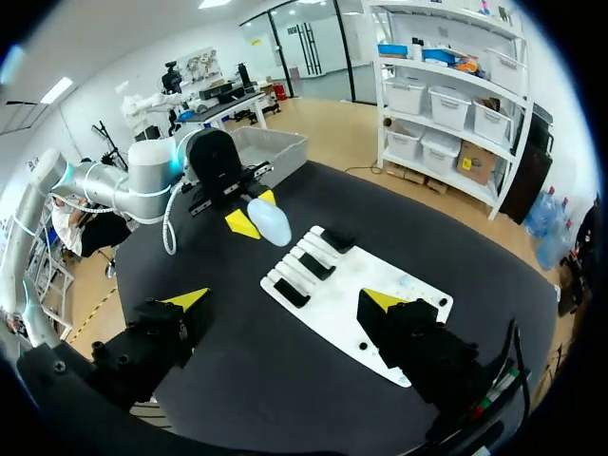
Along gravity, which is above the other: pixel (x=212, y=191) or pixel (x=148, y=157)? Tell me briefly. Pixel (x=148, y=157) is higher.
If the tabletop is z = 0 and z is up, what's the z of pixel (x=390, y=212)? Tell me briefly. It's 0.0 inches up.
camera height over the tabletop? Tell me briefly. The camera is at 12.2 inches.
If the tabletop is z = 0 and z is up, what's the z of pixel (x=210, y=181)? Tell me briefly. Its height is 7.0 inches.
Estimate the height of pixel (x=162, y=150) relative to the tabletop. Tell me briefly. It's 9.0 inches up.
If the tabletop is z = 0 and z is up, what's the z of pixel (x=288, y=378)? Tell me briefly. Its height is 0.0 inches.
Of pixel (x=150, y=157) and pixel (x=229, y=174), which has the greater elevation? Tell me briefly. Pixel (x=150, y=157) is higher.
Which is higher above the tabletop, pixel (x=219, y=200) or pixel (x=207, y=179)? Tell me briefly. Pixel (x=207, y=179) is higher.
